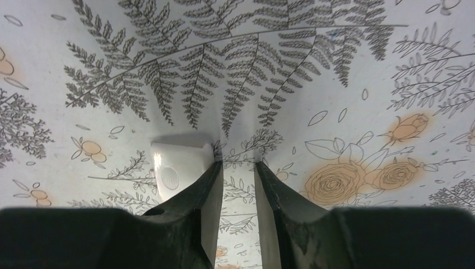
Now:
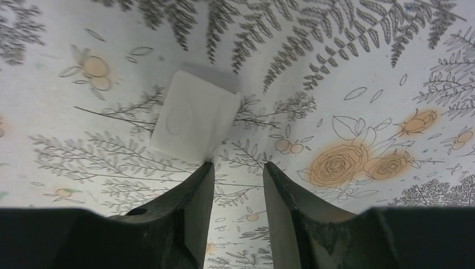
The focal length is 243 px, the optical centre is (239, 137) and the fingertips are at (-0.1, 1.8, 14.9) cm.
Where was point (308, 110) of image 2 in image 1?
[276, 142]
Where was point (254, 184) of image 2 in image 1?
[254, 212]
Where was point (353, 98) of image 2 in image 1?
[317, 122]
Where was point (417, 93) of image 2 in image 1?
[388, 102]
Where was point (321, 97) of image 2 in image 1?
[283, 128]
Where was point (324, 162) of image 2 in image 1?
[317, 183]
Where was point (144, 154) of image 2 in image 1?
[150, 201]
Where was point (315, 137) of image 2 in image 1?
[296, 163]
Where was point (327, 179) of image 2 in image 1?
[329, 197]
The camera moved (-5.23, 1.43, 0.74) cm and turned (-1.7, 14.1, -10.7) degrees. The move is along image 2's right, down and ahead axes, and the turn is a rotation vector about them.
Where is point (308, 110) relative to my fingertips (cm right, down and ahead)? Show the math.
Same point in image 1: (276, 142)
Lens distortion: small
With the camera's turn undone = (276, 142) rotated by (1.7, -14.1, 10.7) degrees = (215, 136)
Shift in x = 215 - 308 = -93 px
Pixels from centre = 215 - 239 = -24 px
Depth = (focal length * move right - pixels from centre * move ahead) / shift = (243 * (-5.23) - (-24) * 0.74) / (-93) = (-1270.89 - (-17.76)) / (-93) = -1253.13 / (-93) = 13.5 cm
Right of the camera = (x - centre x) * depth / focal length = (308 - 239) * 13.5 / 243 = 3.8 cm
Down from the camera = (y - centre y) * depth / focal length = (110 - 137) * 13.5 / 243 = -1.5 cm
Offset = (right, down, depth) - fingertips = (3.8, -1.5, 13.5) - (-0.1, 1.8, 14.9) = (3.9, -3.3, -1.4) cm
Between the fingers? no
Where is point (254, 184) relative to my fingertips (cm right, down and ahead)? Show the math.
Same point in image 1: (254, 212)
Lens distortion: small
With the camera's turn undone = (254, 212) rotated by (1.7, -14.1, 10.7) degrees = (180, 202)
Shift in x = 180 - 254 = -74 px
Pixels from centre = 180 - 239 = -59 px
Depth = (focal length * move right - pixels from centre * move ahead) / shift = (243 * (-5.23) - (-59) * 0.74) / (-74) = (-1270.89 - (-43.66)) / (-74) = -1227.23 / (-74) = 16.6 cm
Right of the camera = (x - centre x) * depth / focal length = (254 - 239) * 16.6 / 243 = 1.0 cm
Down from the camera = (y - centre y) * depth / focal length = (184 - 137) * 16.6 / 243 = 3.2 cm
Offset = (right, down, depth) - fingertips = (1.0, 3.2, 16.6) - (-0.1, 1.8, 14.9) = (1.1, 1.4, 1.7) cm
Between the fingers? no
